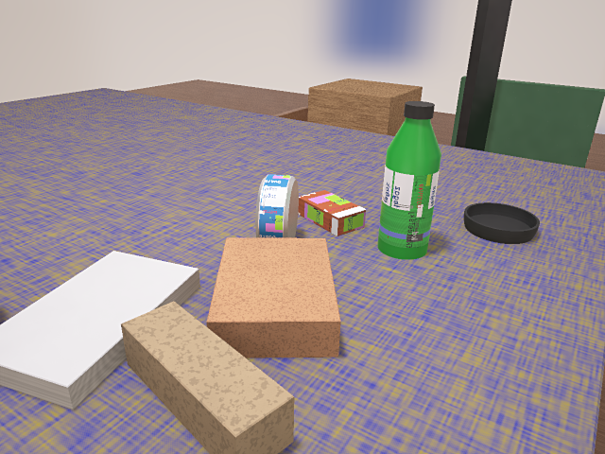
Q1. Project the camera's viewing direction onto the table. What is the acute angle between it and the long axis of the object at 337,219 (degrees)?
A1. 37°

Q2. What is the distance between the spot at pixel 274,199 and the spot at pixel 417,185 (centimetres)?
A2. 15.0 cm

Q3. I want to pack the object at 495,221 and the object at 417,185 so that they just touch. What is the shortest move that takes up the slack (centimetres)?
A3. 7.2 cm

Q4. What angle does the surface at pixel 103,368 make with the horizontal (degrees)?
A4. 90°

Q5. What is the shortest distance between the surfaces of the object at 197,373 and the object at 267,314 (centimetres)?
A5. 0.6 cm

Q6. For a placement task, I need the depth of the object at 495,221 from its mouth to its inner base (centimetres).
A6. 1.5 cm

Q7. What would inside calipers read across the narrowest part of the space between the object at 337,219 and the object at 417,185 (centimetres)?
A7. 3.7 cm

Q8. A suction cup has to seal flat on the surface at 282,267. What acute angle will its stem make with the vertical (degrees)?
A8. 0°

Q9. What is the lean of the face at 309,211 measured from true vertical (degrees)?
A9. 0°

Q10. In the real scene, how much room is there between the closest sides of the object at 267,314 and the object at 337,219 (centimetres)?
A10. 8.0 cm

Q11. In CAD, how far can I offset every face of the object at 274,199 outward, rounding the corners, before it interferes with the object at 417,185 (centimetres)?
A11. 9.7 cm

